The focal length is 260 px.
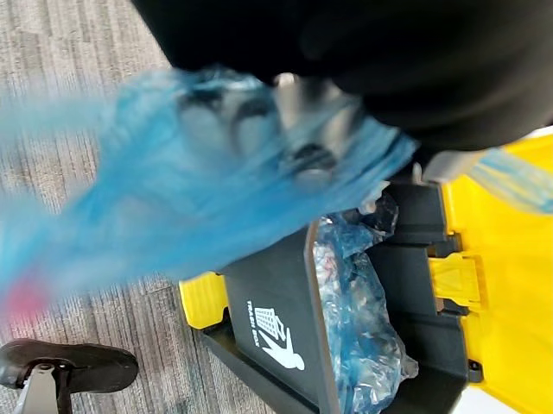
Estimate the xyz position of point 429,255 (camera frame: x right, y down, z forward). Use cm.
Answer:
(21.7, 6.1, 39.2)

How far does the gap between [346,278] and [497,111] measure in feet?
1.18

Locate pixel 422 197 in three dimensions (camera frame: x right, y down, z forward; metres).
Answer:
(0.207, -0.025, 0.394)

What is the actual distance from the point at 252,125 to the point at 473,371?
0.50 meters

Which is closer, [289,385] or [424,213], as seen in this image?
[289,385]

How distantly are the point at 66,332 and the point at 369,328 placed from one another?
547 mm

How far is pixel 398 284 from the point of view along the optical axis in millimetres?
420

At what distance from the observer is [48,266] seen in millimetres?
190

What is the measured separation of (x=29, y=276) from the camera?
21.3 cm

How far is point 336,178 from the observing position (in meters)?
0.10

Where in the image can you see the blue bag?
(172, 199)

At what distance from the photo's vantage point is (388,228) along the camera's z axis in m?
0.42

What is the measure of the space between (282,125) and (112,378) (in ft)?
2.02

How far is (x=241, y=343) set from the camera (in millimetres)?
349

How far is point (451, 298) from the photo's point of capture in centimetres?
38.7

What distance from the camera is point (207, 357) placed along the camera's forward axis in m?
0.61

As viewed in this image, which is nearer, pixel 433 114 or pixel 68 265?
pixel 433 114

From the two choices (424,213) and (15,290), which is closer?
(15,290)
